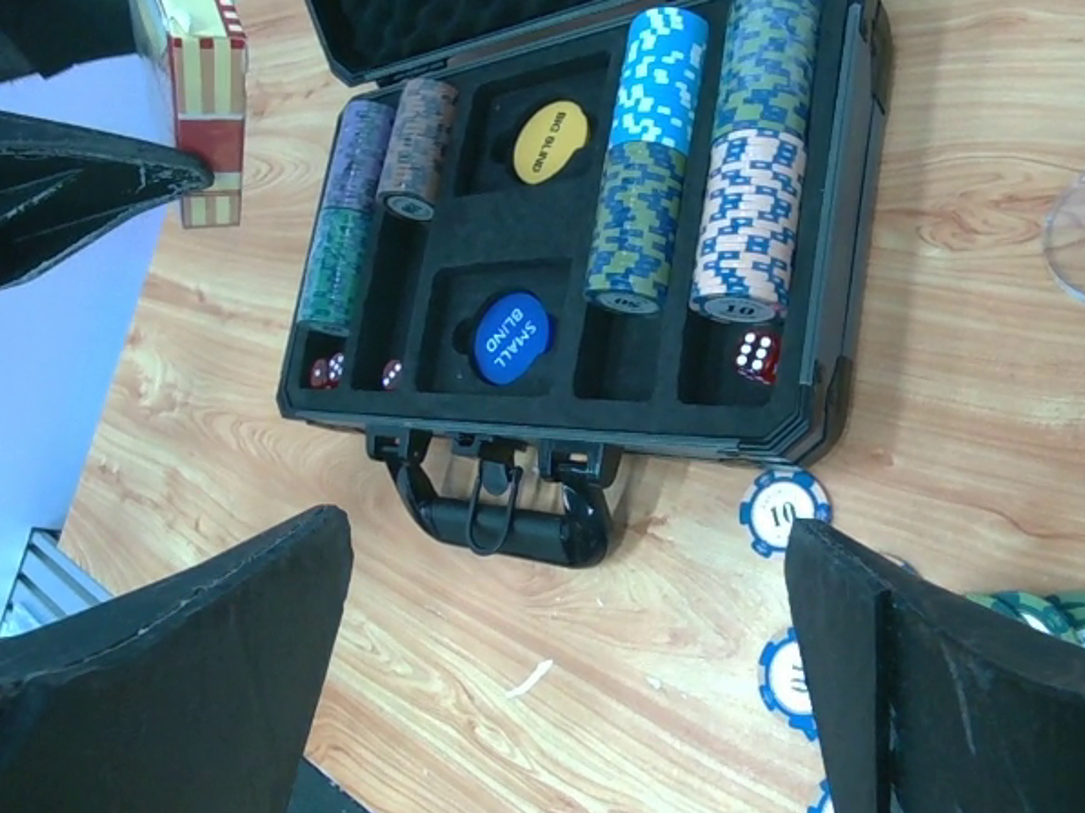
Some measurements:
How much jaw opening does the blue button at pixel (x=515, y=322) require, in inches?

About 1.8 inches.

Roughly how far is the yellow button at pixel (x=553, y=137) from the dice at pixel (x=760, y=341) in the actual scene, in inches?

I'd say 7.1 inches.

